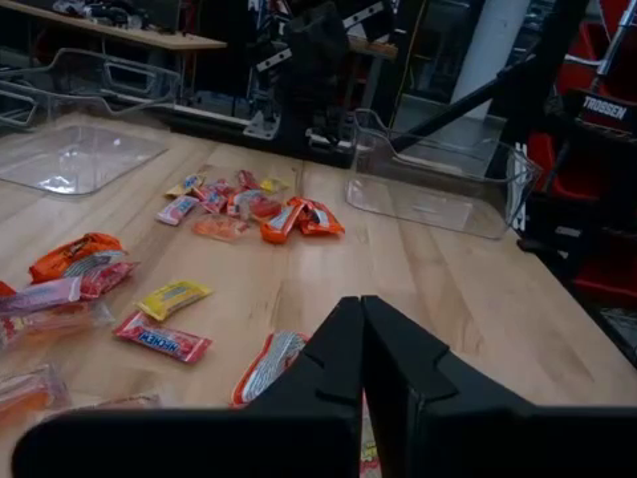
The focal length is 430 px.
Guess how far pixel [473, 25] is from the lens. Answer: 3.893 m.
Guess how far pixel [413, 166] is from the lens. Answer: 0.687 m.
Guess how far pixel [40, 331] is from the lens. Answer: 0.270 m.
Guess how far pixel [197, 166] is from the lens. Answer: 0.595 m.
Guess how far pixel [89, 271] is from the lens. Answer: 0.321 m.
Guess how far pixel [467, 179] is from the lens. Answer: 0.687 m.
